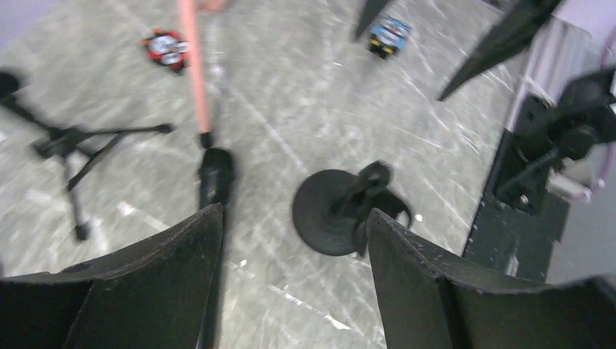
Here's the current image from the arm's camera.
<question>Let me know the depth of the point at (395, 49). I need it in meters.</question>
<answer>0.497 meters</answer>
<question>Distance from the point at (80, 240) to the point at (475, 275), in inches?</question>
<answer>17.1 inches</answer>
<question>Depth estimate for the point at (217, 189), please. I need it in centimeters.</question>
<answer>37.5 centimeters</answer>
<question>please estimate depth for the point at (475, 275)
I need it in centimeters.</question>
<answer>7.2 centimeters</answer>
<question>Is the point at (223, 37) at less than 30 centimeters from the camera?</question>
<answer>no</answer>
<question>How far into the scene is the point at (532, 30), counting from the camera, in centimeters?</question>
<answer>22.5 centimeters</answer>
